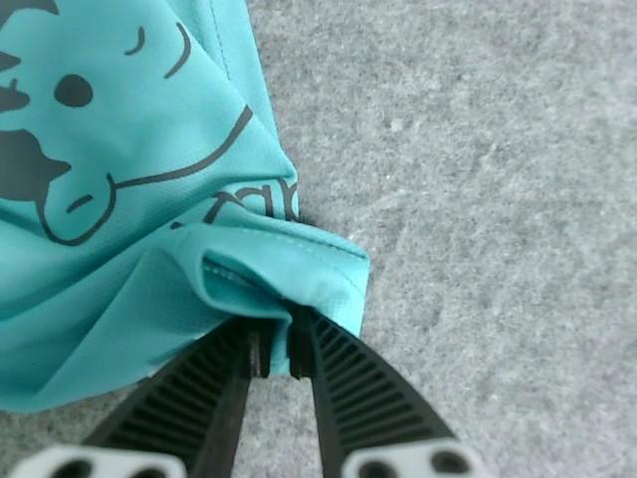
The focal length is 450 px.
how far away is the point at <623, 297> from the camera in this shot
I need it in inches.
Its depth is about 5.5 inches.

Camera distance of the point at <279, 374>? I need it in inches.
5.7 inches, roughly.

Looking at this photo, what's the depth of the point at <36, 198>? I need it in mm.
The point at <36, 198> sits about 132 millimetres away.

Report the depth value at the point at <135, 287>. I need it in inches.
5.0 inches from the camera.

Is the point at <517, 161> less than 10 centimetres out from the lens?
no

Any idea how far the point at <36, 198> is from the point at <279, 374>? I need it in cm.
Straight line: 9.0 centimetres.

